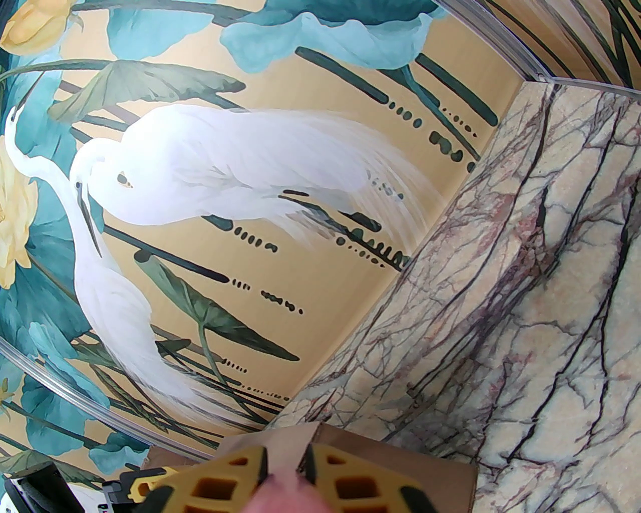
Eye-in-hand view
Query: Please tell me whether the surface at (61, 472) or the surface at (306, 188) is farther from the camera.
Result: surface at (61, 472)
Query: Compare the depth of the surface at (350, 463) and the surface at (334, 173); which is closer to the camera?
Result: surface at (350, 463)
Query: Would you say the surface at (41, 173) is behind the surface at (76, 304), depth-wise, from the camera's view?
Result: No.
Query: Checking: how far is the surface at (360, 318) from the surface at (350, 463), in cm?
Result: 52.3
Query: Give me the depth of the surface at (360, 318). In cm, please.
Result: 58.5
